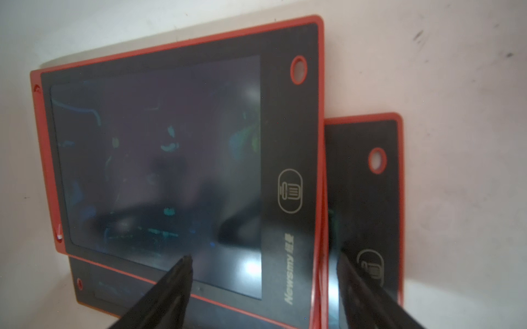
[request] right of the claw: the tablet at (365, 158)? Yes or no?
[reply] yes
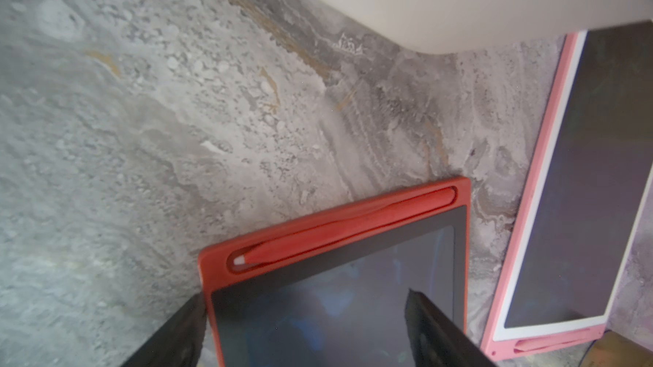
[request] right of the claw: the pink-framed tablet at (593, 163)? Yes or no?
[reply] yes
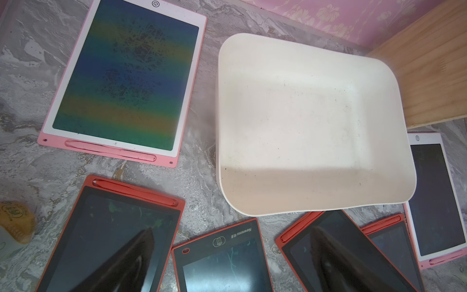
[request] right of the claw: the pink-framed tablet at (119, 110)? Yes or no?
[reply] no
